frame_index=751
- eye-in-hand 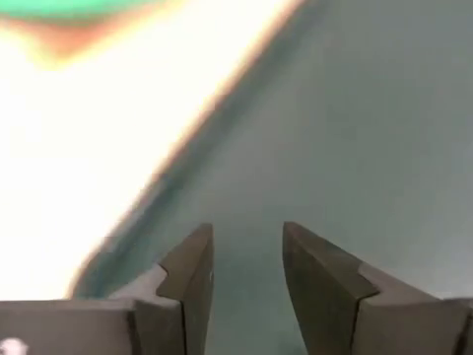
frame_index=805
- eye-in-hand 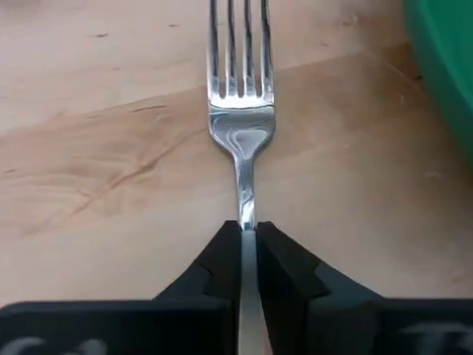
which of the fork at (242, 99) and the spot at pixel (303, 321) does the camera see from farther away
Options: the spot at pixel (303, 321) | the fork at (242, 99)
the fork at (242, 99)
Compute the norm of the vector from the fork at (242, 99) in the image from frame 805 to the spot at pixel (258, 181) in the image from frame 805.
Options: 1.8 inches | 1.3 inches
1.3 inches
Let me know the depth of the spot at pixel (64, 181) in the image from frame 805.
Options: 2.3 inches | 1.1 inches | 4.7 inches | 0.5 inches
4.7 inches
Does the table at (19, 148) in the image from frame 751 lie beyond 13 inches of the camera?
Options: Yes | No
No
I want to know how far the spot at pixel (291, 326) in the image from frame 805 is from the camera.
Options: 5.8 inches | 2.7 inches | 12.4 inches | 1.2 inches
2.7 inches
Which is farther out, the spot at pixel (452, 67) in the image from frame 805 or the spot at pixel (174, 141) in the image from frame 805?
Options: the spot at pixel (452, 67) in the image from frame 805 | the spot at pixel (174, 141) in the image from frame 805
the spot at pixel (174, 141) in the image from frame 805
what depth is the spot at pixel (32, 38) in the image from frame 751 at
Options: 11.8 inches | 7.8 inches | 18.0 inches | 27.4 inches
7.8 inches
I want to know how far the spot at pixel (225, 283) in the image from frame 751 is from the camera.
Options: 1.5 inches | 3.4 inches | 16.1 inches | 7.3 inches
7.3 inches
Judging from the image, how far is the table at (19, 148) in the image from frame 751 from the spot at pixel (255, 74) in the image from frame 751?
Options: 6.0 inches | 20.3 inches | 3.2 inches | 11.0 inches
6.0 inches
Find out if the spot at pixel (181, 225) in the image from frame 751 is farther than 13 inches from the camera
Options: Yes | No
No
